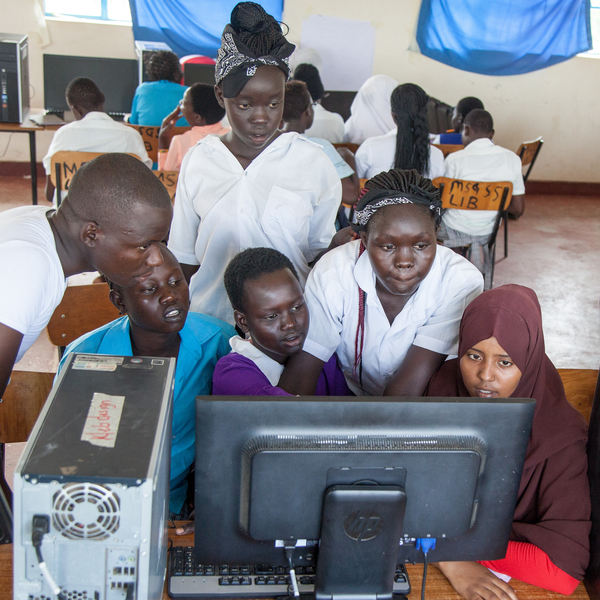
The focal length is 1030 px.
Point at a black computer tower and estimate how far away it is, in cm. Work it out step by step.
Location: (7, 77)
Edge pixels: (6, 33), (8, 122)
Apparent size = sqrt((8 - 6)^2 + (122 - 33)^2) = 89 px
Physical size: about 40.6 cm
Depth = focal length * physical size / apparent size = 1030 * 40.6 / 89 = 469.9 cm
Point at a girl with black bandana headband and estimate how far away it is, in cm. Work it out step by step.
Location: (386, 295)
Edge pixels: (352, 390), (428, 180)
Apparent size = sqrt((428 - 352)^2 + (390 - 180)^2) = 223 px
Physical size: about 52.1 cm
Depth = focal length * physical size / apparent size = 1030 * 52.1 / 223 = 240.6 cm
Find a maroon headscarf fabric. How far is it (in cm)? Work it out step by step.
Location: (551, 425)
Edge pixels: (491, 291), (581, 576)
Apparent size = sqrt((581 - 491)^2 + (576 - 291)^2) = 299 px
Physical size: about 63.1 cm
Depth = focal length * physical size / apparent size = 1030 * 63.1 / 299 = 217.4 cm
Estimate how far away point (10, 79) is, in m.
4.721
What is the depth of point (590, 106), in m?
6.516
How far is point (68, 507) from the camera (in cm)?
178.8
